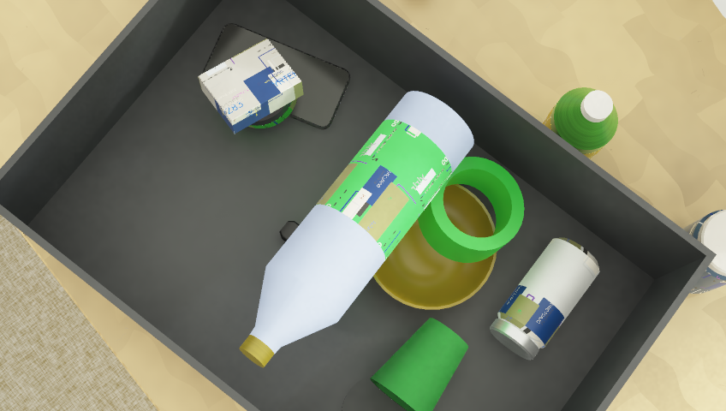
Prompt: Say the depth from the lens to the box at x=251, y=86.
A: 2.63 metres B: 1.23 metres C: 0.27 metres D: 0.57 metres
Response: B

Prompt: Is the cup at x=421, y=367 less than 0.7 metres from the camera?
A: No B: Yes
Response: A

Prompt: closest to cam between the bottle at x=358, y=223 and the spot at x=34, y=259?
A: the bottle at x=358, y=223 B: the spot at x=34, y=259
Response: A

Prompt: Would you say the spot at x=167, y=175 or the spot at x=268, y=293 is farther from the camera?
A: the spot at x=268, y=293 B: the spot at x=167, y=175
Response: B

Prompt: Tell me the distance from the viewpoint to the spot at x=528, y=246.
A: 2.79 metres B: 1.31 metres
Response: B

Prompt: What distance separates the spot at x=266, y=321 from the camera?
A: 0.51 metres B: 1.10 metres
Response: B

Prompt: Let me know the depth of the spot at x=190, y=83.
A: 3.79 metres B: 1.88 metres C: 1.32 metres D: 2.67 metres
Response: C

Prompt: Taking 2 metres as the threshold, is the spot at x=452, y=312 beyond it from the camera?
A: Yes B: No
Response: B

